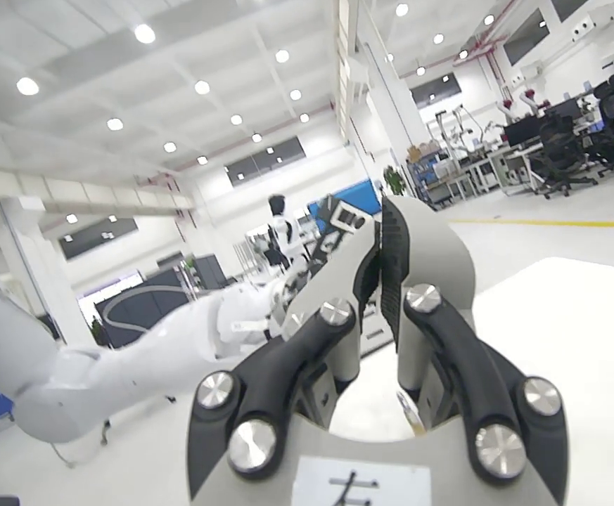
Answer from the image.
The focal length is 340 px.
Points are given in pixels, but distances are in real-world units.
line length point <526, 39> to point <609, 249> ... 5.63 meters
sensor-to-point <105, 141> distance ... 4.91 meters
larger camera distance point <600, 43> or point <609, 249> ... Point <600, 43>
